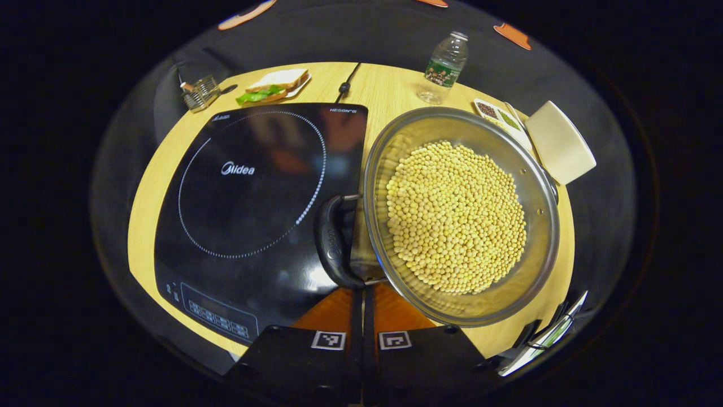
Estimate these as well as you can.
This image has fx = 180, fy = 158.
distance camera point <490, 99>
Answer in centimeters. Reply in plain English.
The distance from the camera to point <490, 99> is 34.4 cm.
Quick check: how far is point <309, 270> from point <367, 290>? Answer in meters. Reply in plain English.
distance from point <309, 270> to point <367, 290> is roughly 0.047 m
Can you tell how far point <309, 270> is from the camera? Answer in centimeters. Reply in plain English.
In this image, the depth of point <309, 270> is roughly 12.6 cm.
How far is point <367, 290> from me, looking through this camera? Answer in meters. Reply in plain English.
From where the picture was taken, point <367, 290> is about 0.115 m away.
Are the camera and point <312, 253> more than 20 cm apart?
No.
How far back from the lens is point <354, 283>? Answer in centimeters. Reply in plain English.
The range from the camera to point <354, 283> is 11.3 cm.
